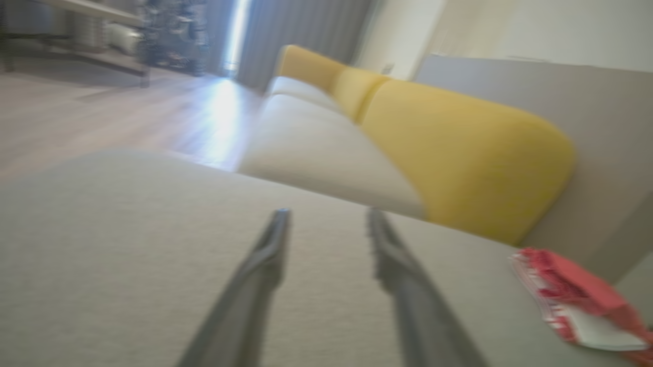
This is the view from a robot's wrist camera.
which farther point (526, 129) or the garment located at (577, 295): Point (526, 129).
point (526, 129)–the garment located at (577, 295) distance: 0.45 meters.
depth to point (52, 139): 0.93 meters.
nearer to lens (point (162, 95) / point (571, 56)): Point (571, 56).
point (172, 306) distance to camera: 0.20 meters.
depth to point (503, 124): 0.66 meters.
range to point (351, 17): 3.25 meters.
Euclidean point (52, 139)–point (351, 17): 3.45 meters.
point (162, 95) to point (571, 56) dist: 2.43 meters.
